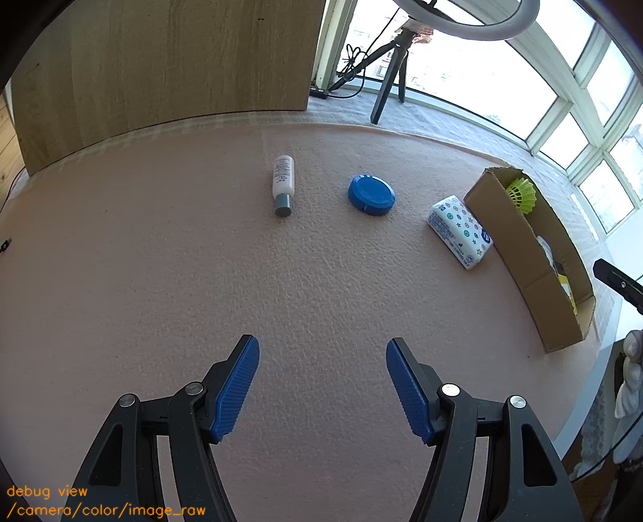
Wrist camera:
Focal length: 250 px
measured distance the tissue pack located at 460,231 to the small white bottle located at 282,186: 184 millimetres
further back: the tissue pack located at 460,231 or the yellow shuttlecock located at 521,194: the yellow shuttlecock
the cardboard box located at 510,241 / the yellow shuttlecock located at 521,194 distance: 126 millimetres
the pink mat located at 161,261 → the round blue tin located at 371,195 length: 207 millimetres
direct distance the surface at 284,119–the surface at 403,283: 282 millimetres
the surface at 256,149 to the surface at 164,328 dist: 219 millimetres
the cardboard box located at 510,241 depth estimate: 245 millimetres
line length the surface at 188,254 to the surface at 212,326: 66 millimetres
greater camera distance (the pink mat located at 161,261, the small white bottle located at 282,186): the small white bottle
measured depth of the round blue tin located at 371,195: 239 millimetres
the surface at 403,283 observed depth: 215 millimetres
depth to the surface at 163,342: 149 millimetres
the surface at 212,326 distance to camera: 164 millimetres
